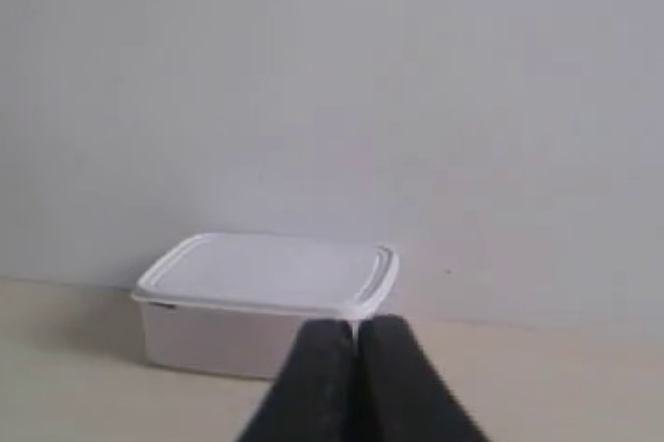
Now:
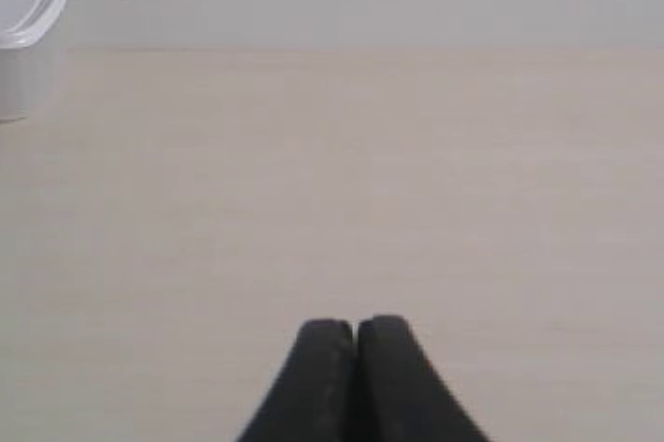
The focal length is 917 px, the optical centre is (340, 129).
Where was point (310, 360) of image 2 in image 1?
on the gripper
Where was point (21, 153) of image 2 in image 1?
hidden
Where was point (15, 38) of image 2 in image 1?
[355, 309]
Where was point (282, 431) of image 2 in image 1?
on the gripper
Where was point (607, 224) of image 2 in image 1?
out of view
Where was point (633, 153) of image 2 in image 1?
out of view
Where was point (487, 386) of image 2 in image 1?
out of view
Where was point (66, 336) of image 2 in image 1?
out of view
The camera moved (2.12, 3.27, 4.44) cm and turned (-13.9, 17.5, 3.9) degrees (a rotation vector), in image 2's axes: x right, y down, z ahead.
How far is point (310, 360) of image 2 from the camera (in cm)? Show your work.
Same point in image 1: it moves with the camera, so can't triangulate
Estimated depth ≈ 10.2 cm
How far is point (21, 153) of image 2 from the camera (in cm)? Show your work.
Same point in image 1: hidden, so can't triangulate
Estimated depth ≈ 56.7 cm
